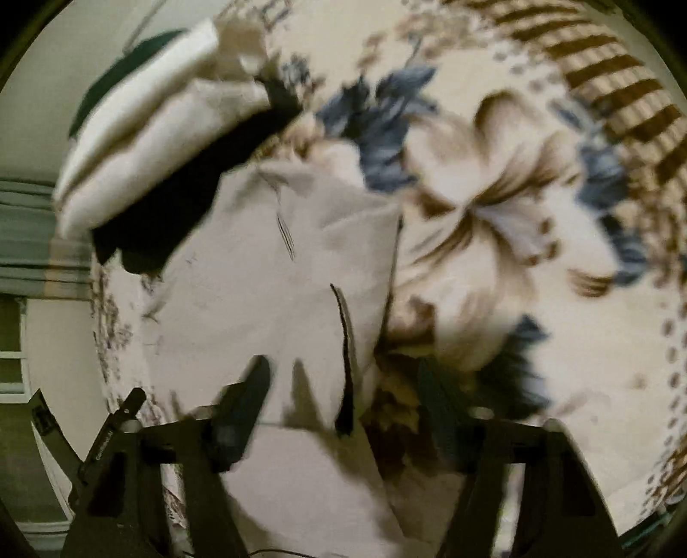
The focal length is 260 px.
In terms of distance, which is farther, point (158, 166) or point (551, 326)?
point (158, 166)

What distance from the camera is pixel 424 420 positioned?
183 millimetres

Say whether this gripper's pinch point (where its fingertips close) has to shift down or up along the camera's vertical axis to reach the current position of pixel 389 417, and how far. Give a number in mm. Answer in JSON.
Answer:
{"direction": "down", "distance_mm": 67}

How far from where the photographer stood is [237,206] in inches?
11.29

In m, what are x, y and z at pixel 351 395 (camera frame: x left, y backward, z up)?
(-0.009, -0.198, -0.083)

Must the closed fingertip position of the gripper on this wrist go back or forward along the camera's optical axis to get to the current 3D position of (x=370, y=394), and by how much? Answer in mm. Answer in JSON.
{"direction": "forward", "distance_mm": 74}

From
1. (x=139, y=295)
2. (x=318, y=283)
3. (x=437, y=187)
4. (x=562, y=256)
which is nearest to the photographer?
(x=562, y=256)

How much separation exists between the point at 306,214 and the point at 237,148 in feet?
0.486

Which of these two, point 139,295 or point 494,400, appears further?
point 139,295

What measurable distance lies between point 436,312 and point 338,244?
97 millimetres

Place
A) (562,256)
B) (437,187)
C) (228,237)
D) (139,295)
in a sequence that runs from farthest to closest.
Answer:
(139,295), (228,237), (437,187), (562,256)

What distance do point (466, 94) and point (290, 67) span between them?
0.270 meters

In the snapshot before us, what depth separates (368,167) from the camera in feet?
0.685

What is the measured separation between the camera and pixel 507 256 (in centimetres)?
15.8

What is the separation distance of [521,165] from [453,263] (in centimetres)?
9.6

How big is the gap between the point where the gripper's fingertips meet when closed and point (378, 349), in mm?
83

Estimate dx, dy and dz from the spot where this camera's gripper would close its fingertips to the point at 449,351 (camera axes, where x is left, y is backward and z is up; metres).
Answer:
(-0.078, -0.049, -0.008)

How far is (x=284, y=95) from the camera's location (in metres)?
0.240

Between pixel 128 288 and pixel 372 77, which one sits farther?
pixel 128 288

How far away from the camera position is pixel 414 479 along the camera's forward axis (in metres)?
0.178

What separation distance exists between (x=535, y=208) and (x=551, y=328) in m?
0.085

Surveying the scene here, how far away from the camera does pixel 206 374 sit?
12.50 inches

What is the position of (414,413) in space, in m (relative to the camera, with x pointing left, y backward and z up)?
(-0.058, -0.187, -0.096)

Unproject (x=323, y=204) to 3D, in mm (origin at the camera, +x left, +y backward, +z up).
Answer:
(15, -227, 77)

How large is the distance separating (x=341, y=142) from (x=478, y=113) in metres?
0.129

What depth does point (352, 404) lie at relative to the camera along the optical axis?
19.7 centimetres

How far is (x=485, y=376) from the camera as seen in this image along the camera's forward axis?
0.534 ft
